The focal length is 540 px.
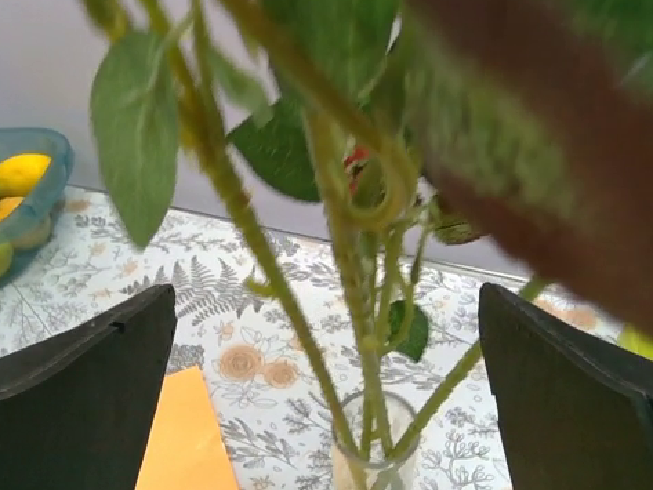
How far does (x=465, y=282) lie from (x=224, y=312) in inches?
9.92

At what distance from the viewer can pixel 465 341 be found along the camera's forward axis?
509mm

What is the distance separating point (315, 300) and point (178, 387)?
0.158 metres

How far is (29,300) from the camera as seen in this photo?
1.886 feet

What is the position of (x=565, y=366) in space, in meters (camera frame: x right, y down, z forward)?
(0.042, 0.021, 0.095)

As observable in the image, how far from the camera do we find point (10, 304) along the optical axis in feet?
1.872

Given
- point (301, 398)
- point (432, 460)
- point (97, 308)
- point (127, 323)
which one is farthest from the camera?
point (97, 308)

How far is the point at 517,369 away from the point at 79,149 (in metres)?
0.726

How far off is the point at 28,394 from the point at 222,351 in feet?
1.458

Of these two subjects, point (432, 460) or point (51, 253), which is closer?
point (432, 460)

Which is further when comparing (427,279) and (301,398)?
(427,279)

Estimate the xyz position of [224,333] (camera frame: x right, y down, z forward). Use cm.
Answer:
(-9.9, 8.6, 53.1)

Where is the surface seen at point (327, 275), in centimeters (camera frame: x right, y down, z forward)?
(0.2, 3.2, 58.8)

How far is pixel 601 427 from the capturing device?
0.269 feet

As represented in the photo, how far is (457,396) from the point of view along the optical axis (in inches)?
18.34

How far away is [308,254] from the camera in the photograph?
612 millimetres

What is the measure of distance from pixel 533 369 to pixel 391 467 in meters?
0.124

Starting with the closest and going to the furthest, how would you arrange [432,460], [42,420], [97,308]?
1. [42,420]
2. [432,460]
3. [97,308]

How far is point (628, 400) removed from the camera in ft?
0.244

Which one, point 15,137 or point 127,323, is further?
point 15,137

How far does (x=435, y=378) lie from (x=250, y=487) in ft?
0.603

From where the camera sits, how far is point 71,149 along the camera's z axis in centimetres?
66.5

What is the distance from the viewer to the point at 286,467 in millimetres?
425
